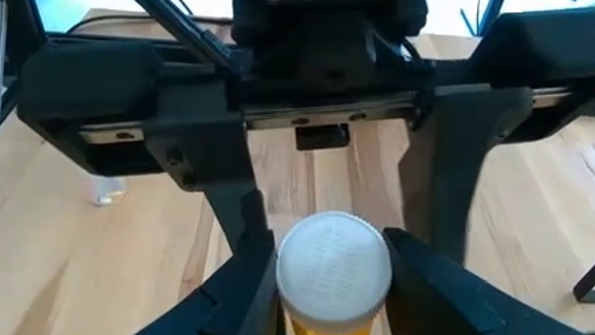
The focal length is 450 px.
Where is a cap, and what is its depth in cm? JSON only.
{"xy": [333, 256], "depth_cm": 9.4}
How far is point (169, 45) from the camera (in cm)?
53.4
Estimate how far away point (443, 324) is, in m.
0.069
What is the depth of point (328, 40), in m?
0.146
